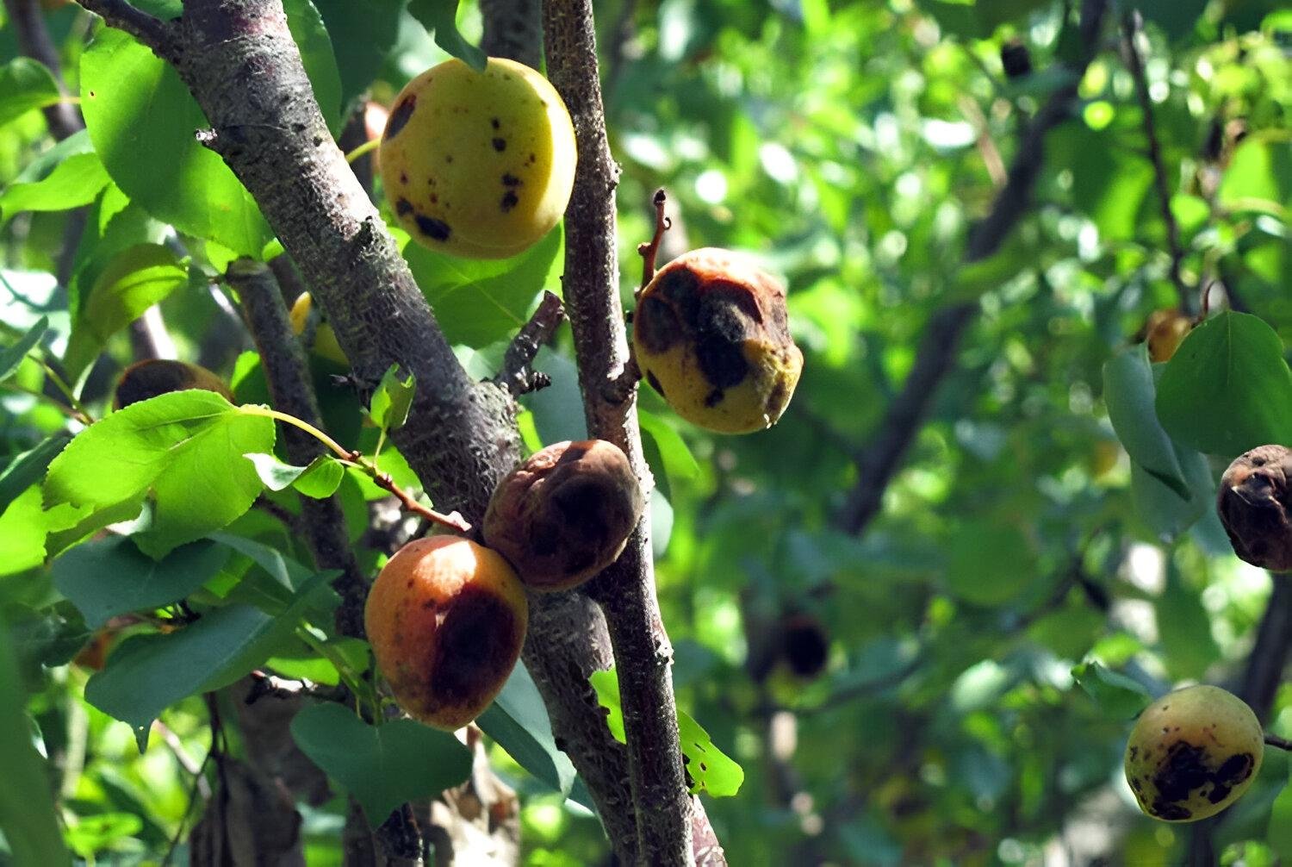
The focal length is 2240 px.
Input: How far does the camera sit from the apricot fruit at x=477, y=158? Report lengths in millimeters. A rough figure will do. Write numbers in words.
Output: five hundred twenty-five millimetres
Input: Is the apricot fruit at x=477, y=158 more than 20 millimetres wide, edge to edge?
Output: yes
Input: Hey, how wide's the leaf stem at x=364, y=465? Report lengths in millimeters. A rough figure will do. Write numbers in words.
Output: three millimetres
Input: How much is the width of the brown rotten fruit at x=446, y=626? Report lengths in millimeters. A rough figure will do. Write numbers in words.
Output: forty-two millimetres
Input: Quick one: depth of the brown rotten fruit at x=446, y=626? Report lengths in millimeters. A rough figure will do. Write numbers in words.
Output: four hundred eighty-eight millimetres
Input: Tell me how long the leaf stem at x=364, y=465 is, end to end. Report lengths in millimeters. A rough figure will do. Write numbers in words.
Output: sixty millimetres
